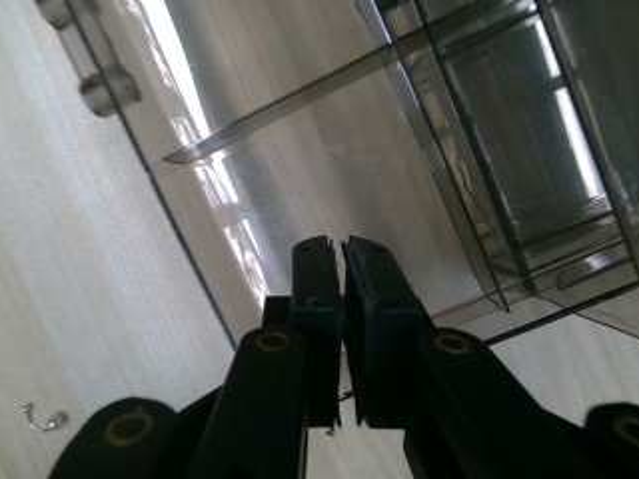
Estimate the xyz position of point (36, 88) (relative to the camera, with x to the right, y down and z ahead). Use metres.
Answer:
(-0.101, -0.054, 0.149)

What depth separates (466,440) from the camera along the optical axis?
54 millimetres

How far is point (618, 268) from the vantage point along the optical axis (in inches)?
6.63

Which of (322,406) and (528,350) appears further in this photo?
(528,350)

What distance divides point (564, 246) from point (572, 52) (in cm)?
6.9

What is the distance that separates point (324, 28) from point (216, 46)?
0.127 ft

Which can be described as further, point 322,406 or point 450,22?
point 450,22

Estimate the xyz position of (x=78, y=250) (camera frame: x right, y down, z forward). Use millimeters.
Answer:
(-89, 4, 155)

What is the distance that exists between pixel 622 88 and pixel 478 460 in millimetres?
163

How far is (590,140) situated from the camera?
16.3 cm

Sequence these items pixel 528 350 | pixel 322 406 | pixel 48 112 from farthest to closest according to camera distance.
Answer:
pixel 528 350, pixel 48 112, pixel 322 406

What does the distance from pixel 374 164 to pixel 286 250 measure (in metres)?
0.045

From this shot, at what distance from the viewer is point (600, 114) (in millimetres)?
162

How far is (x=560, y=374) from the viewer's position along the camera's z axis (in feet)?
0.565

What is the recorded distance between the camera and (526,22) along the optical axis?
15.7 cm

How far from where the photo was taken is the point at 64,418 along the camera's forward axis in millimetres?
161

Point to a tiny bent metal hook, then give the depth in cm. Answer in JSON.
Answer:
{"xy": [58, 420], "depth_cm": 16.1}

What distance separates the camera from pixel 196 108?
6.04 inches
